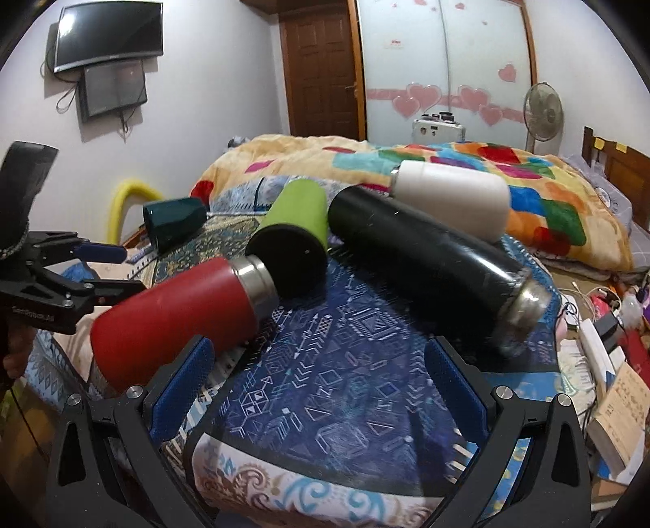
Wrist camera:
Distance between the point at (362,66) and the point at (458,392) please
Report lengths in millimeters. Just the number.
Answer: 2200
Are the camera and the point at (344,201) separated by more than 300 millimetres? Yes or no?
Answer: no
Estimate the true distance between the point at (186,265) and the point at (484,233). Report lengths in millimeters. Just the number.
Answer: 338
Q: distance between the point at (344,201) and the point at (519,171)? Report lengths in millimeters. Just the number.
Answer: 813
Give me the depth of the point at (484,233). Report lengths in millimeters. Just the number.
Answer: 223
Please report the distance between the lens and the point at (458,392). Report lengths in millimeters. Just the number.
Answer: 73
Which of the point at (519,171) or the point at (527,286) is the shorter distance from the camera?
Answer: point at (527,286)
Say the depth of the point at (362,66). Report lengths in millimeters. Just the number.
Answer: 1492
